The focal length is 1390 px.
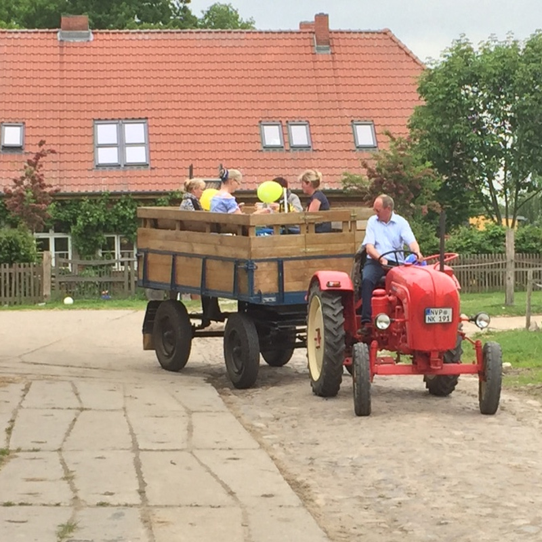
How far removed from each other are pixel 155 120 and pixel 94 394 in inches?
1164

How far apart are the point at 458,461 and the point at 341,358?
3274 mm

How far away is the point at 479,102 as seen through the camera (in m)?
39.6

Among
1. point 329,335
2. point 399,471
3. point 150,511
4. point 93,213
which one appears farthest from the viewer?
point 93,213

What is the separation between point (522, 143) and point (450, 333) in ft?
93.5

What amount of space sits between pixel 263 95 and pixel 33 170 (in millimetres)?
8954

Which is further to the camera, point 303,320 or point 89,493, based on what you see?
point 303,320

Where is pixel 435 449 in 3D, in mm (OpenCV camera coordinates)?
(1201, 1305, 10148)

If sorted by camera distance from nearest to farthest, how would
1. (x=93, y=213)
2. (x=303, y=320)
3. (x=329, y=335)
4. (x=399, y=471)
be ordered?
(x=399, y=471) → (x=329, y=335) → (x=303, y=320) → (x=93, y=213)

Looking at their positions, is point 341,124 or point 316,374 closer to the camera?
point 316,374

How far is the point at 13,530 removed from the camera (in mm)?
7488

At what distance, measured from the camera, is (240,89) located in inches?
1730

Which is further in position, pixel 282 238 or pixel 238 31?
pixel 238 31

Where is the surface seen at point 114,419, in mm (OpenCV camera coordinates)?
(-1328, 1259, 11805)

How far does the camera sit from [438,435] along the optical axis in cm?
1077

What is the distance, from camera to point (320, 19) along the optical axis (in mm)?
46250

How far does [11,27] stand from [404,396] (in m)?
45.9

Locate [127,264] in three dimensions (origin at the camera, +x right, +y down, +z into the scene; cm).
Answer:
(-372, -17, 3581)

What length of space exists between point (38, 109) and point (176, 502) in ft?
116

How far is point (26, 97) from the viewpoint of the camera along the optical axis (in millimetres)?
42844

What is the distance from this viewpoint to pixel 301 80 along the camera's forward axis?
4444 cm

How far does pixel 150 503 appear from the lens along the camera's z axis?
8.26 m

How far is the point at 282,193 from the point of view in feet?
52.4
